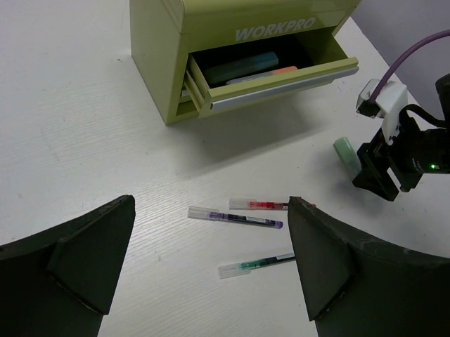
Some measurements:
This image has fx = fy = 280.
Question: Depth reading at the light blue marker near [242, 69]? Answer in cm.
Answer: 38.6 centimetres

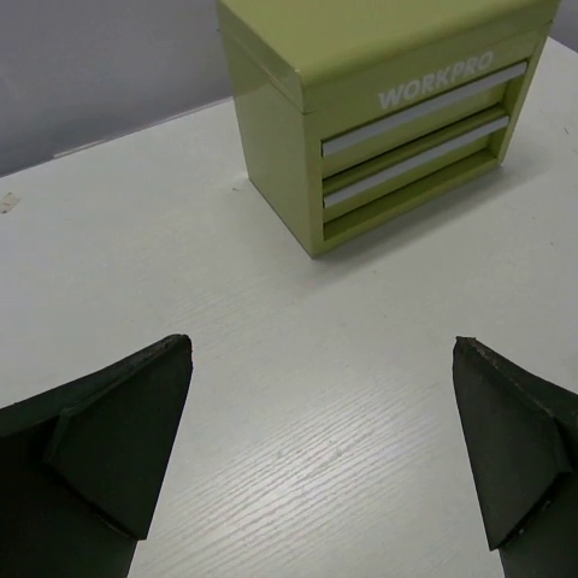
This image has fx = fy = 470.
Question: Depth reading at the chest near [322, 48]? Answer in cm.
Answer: 34.9 centimetres

